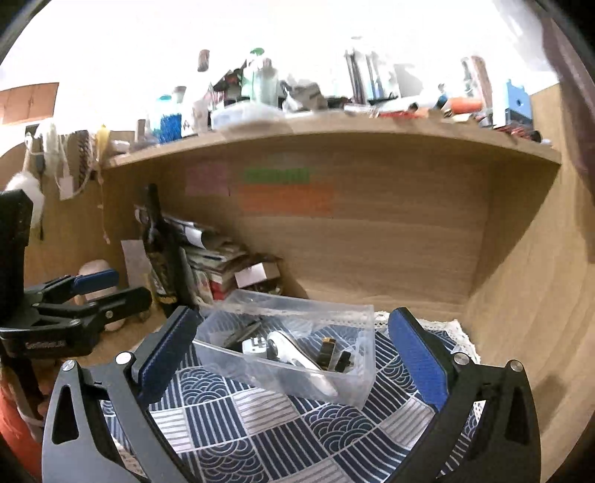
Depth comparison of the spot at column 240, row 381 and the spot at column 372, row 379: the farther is the spot at column 240, row 381.
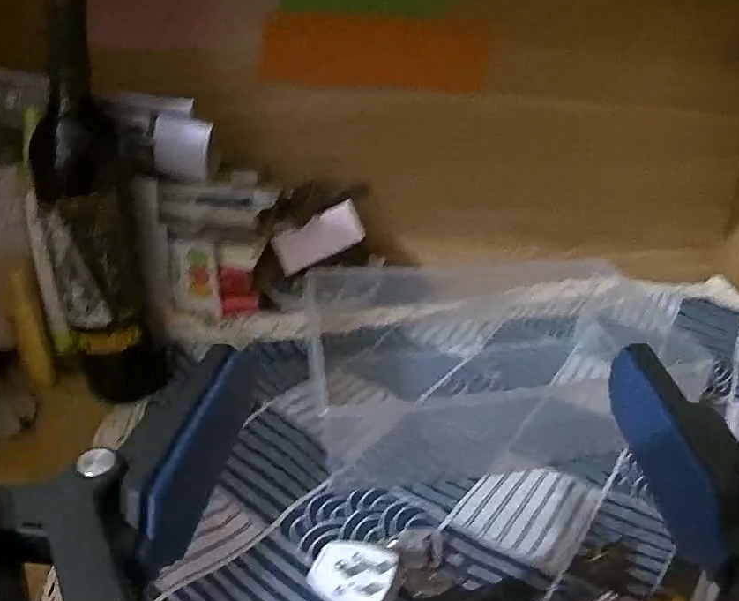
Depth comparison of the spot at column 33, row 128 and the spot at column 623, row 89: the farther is the spot at column 623, row 89.
